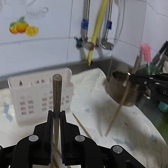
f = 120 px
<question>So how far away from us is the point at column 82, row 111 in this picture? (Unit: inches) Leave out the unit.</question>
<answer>17.5</answer>
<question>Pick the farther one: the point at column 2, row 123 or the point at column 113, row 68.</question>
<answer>point at column 113, row 68</answer>
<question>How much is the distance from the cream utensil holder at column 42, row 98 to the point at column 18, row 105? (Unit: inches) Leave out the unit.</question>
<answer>2.7</answer>
